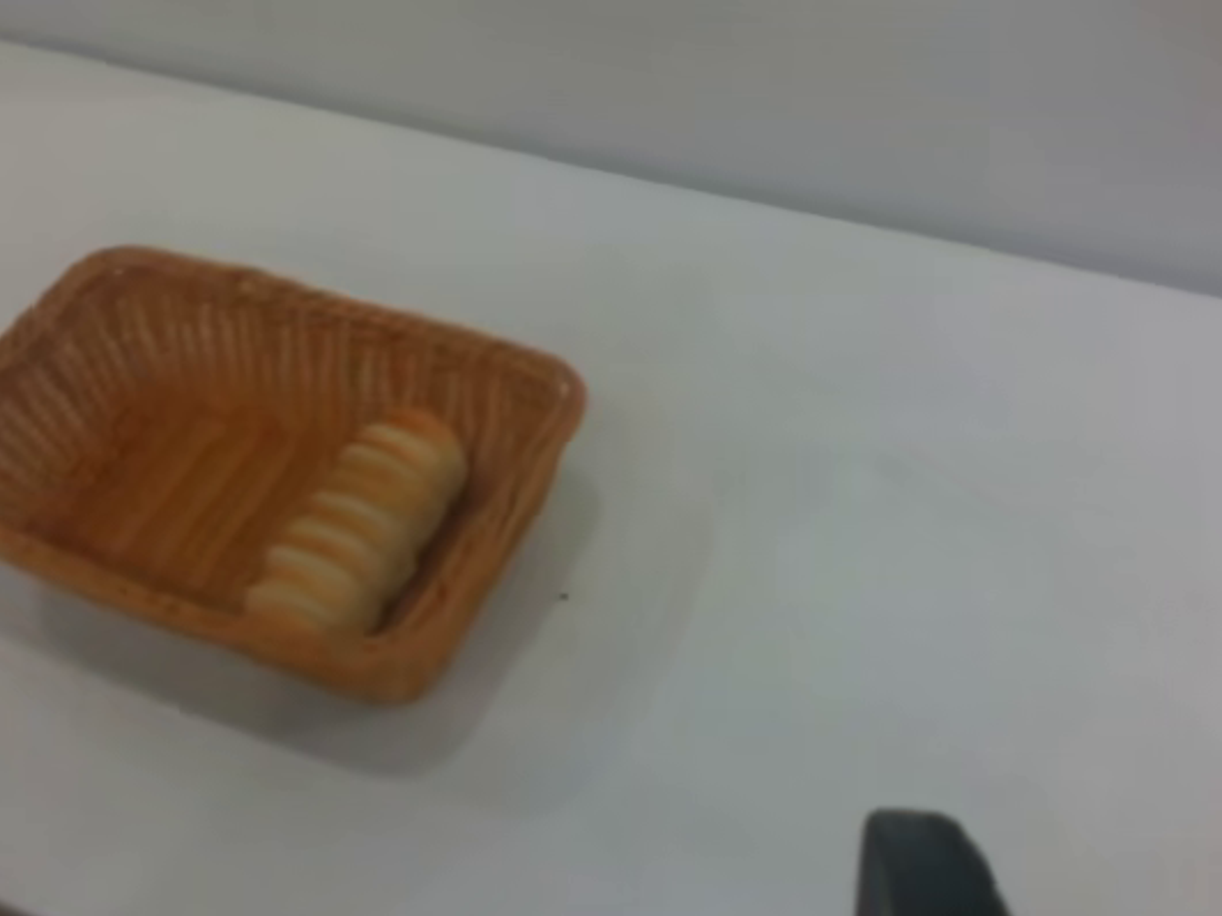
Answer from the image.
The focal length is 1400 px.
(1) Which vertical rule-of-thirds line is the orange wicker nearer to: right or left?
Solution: left
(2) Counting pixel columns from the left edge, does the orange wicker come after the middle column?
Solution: no
